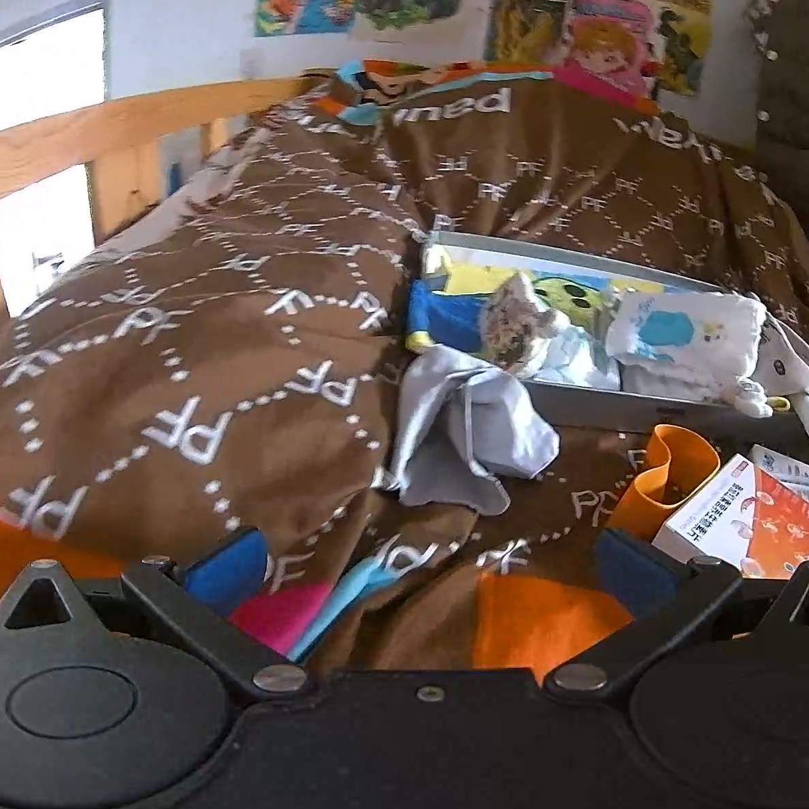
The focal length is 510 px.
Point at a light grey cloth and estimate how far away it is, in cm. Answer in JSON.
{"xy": [469, 421], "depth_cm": 25.6}
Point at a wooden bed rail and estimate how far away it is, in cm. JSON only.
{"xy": [74, 137], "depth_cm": 32.5}
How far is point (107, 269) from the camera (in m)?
0.291
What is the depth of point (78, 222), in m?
0.406
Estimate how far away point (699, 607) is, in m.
0.075
